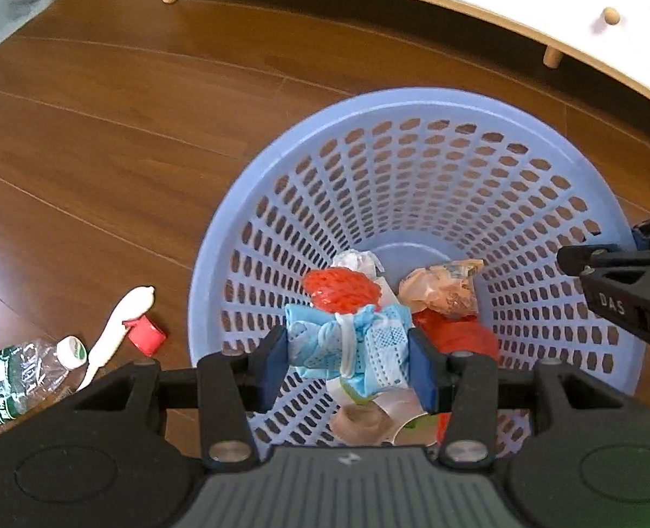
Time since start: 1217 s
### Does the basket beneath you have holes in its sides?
Yes, it does

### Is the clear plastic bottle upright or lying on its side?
Lying on its side

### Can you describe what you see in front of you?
I see my gripper holding a crumpled blue patterned item over a round perforated basket with some rubbish in it, with a clear bottle, a white long-handled item and a small red object on the wooden floor to the left.

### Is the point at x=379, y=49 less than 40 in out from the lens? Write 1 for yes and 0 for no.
1

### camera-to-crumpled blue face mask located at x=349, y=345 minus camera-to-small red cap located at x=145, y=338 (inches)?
-8.7

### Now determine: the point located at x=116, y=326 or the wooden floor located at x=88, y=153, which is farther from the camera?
wooden floor

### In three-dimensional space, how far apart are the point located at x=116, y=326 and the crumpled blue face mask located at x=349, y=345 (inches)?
12.6

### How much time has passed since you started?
1217 seconds have passed since I started.

